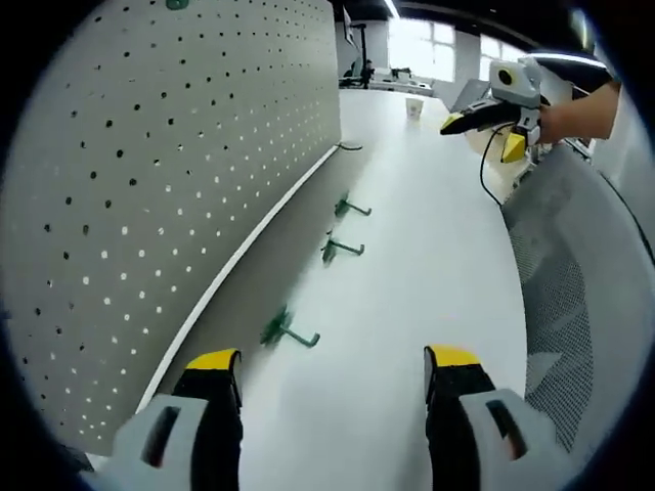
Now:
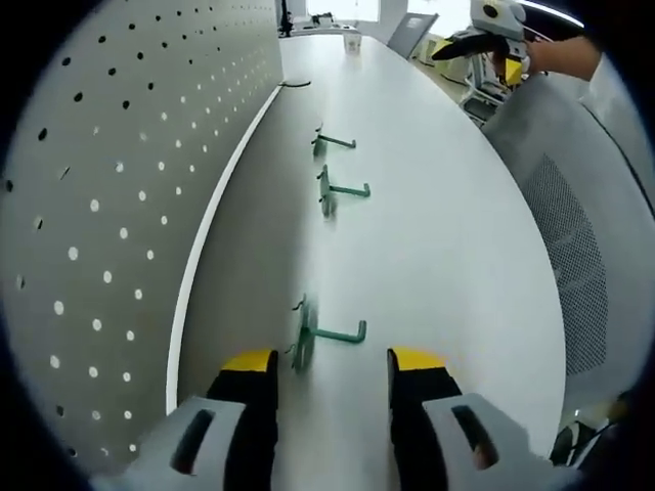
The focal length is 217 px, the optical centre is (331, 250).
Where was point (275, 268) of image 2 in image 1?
[279, 285]
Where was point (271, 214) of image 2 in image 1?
[290, 251]
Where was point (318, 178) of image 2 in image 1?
[327, 234]
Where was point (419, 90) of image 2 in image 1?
[455, 165]
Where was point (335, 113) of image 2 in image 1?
[368, 181]
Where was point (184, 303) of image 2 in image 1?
[215, 288]
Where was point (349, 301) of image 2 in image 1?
[315, 319]
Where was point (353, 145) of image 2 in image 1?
[368, 213]
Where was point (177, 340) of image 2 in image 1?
[201, 307]
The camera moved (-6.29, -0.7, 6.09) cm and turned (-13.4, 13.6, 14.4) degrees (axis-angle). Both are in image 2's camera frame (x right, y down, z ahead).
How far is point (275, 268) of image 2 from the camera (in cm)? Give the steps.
Match in image 1: (279, 285)
Lens distortion: small
With the camera's turn undone = (279, 285) rotated by (13.4, -13.6, -14.4) degrees = (227, 254)
Shift in x = 227 - 275 = -48 px
Pixels from centre = 227 - 331 = -104 px
Depth = (focal length * move right - pixels from centre * move ahead) / shift = (217 * (-6.29) - (-104) * 6.09) / (-48) = (-1364.93 - (-633.36)) / (-48) = -731.57 / (-48) = 15.2 cm
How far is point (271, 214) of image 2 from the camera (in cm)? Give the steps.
Match in image 1: (290, 251)
Lens distortion: small
With the camera's turn undone = (290, 251) rotated by (13.4, -13.6, -14.4) degrees = (227, 216)
Shift in x = 227 - 271 = -44 px
Pixels from centre = 227 - 331 = -104 px
Depth = (focal length * move right - pixels from centre * move ahead) / shift = (217 * (-6.29) - (-104) * 6.09) / (-44) = (-1364.93 - (-633.36)) / (-44) = -731.57 / (-44) = 16.6 cm
